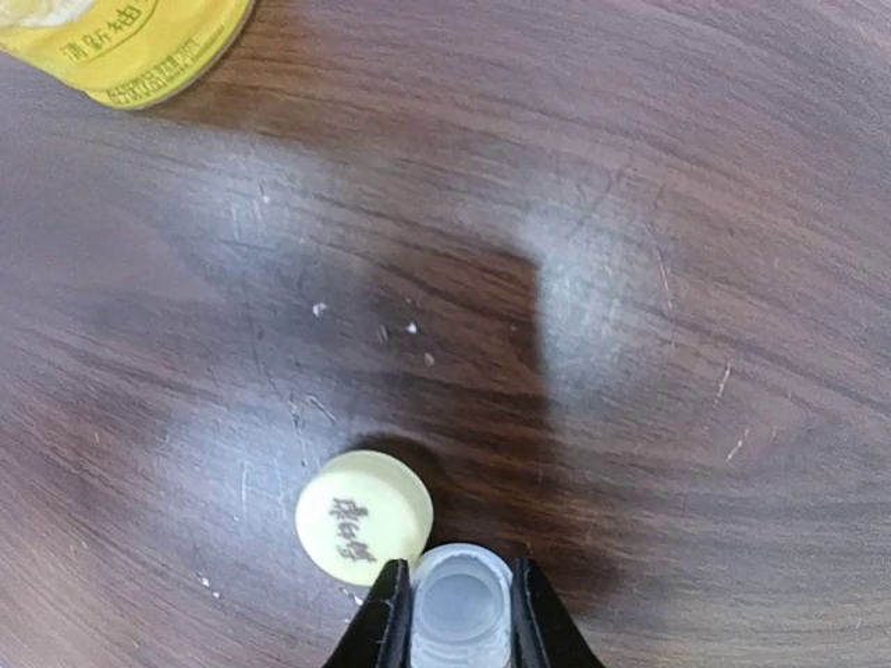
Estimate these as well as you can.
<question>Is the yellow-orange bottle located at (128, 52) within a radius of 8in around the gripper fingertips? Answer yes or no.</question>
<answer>Yes</answer>
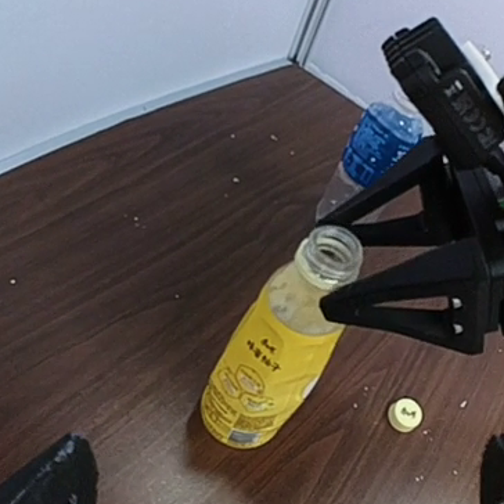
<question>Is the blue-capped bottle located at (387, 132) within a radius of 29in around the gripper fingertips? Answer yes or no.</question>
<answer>Yes</answer>
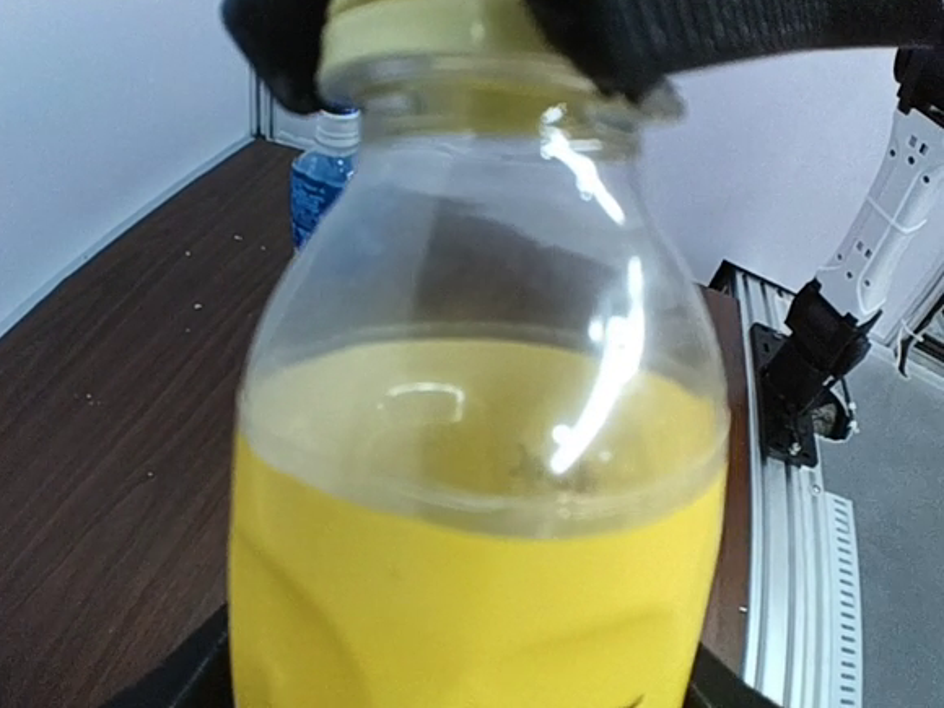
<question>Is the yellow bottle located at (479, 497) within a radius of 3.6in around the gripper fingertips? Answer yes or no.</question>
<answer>Yes</answer>
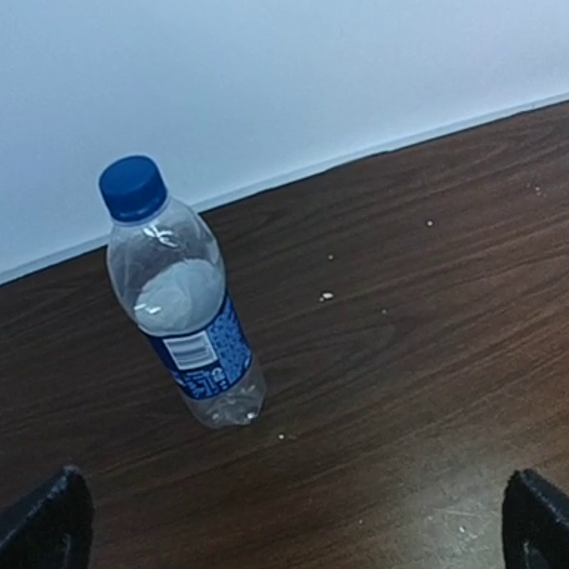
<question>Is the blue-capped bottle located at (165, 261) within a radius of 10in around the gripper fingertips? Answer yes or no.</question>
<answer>Yes</answer>
